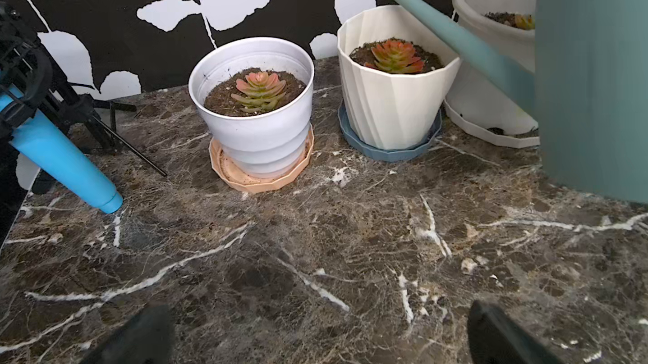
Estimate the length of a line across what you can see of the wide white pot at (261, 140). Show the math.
True size ≈ 14.8 cm
Edge pixels: (245, 171), (254, 37)
Size in the image = √((254 - 245)² + (171 - 37)²) = 134 px
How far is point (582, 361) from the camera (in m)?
0.241
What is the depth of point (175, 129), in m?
0.452
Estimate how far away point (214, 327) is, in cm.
27.6
